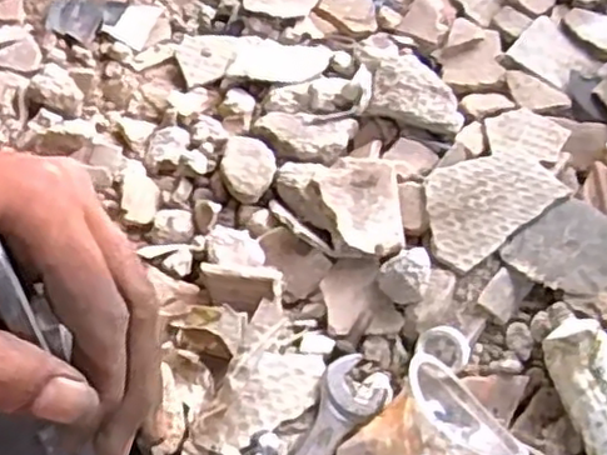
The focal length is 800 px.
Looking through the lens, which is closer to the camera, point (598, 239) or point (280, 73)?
point (598, 239)

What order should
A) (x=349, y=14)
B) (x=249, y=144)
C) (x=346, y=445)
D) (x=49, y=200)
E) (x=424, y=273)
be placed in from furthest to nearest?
(x=349, y=14) → (x=249, y=144) → (x=424, y=273) → (x=346, y=445) → (x=49, y=200)

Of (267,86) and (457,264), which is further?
(267,86)

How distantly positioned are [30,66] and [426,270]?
12.00 inches

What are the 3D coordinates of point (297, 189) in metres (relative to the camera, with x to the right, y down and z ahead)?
(-0.004, -0.023, 0.484)

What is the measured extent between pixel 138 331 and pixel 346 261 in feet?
0.73

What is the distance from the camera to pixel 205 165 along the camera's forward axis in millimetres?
503

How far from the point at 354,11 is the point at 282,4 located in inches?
2.05

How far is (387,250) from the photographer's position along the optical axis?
18.25 inches

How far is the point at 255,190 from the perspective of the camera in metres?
0.49

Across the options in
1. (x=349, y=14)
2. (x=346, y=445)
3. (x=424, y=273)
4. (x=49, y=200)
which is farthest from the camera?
(x=349, y=14)

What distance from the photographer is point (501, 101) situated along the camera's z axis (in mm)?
525

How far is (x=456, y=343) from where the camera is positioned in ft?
1.46

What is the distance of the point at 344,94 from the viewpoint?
1.686 ft

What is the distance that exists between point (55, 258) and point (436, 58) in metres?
0.37

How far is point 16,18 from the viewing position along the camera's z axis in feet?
1.84

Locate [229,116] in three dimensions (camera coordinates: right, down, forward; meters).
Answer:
(-0.049, -0.073, 0.526)

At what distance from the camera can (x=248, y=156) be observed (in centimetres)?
49.7

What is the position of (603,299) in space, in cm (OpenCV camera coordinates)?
(16.5, 3.9, 44.5)

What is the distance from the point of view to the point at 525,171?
0.49 meters

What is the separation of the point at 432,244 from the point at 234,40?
20.4 cm

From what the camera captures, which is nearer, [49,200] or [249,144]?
[49,200]

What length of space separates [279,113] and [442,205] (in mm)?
122
